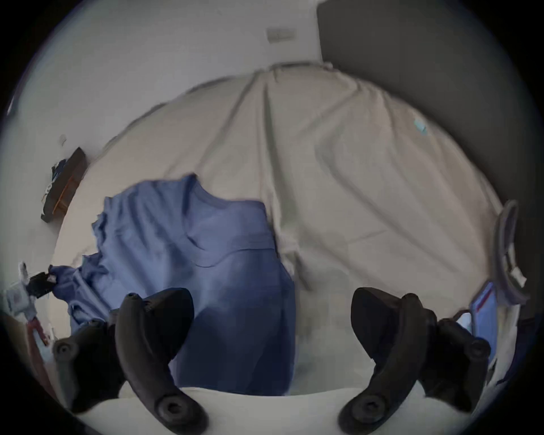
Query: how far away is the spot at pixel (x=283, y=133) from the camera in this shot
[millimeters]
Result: approx. 270mm
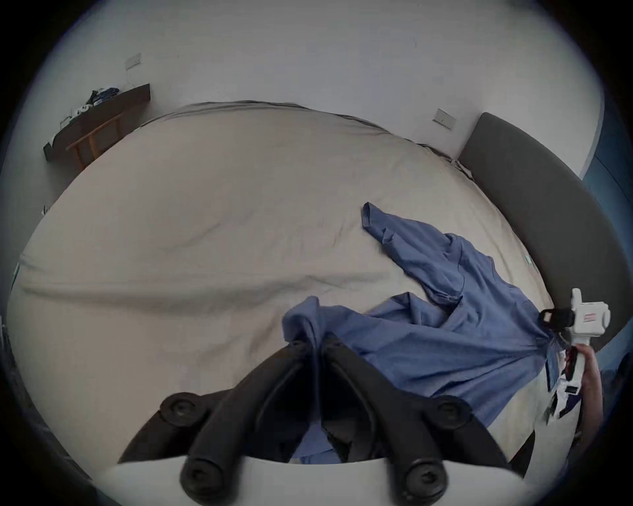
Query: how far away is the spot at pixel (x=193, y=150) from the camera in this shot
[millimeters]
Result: approx. 374mm
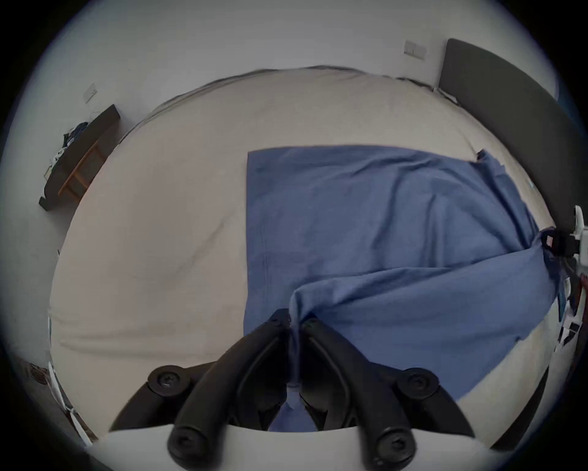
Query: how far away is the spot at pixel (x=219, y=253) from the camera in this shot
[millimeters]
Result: approx. 170mm
